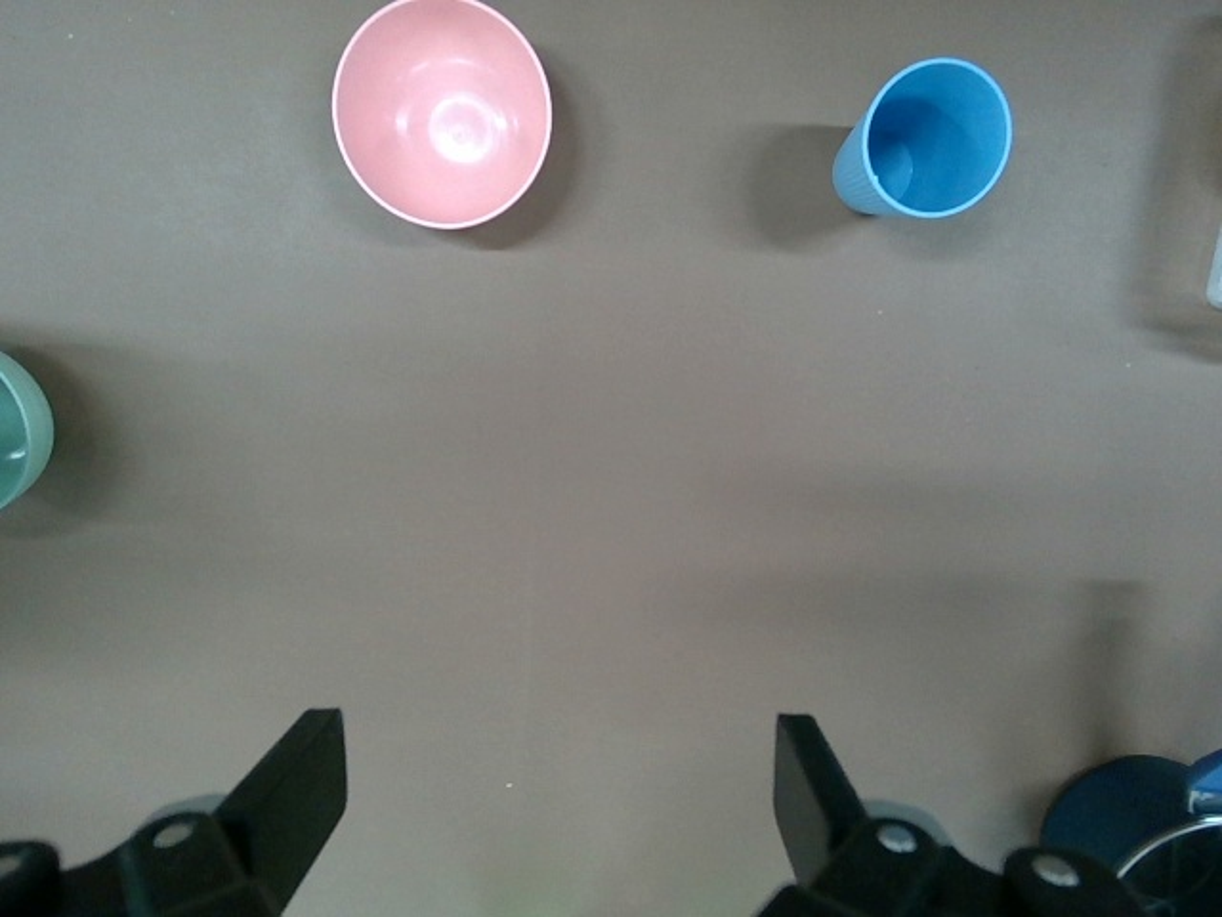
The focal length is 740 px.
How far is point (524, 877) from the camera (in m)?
0.633
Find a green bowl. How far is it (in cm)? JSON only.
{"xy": [27, 430], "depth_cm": 50.9}
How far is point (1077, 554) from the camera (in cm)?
57.0
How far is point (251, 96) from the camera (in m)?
0.504
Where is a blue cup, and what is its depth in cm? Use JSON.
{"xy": [927, 151], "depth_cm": 48.7}
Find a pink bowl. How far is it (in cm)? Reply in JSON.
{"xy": [443, 96], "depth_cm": 49.4}
